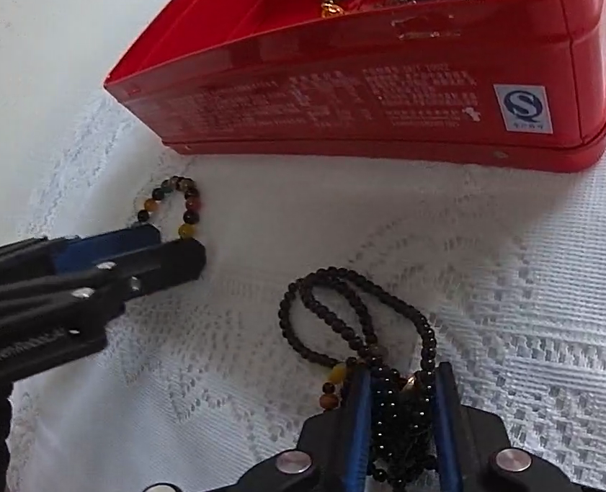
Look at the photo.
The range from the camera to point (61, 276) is 14.0 cm.
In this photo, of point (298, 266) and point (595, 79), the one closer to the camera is point (595, 79).
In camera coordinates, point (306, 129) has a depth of 17.6 cm.
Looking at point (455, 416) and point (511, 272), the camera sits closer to point (455, 416).
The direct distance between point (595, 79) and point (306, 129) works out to 11.1 cm.
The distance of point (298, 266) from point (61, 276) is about 9.0 cm.
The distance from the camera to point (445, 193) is 14.7 cm.
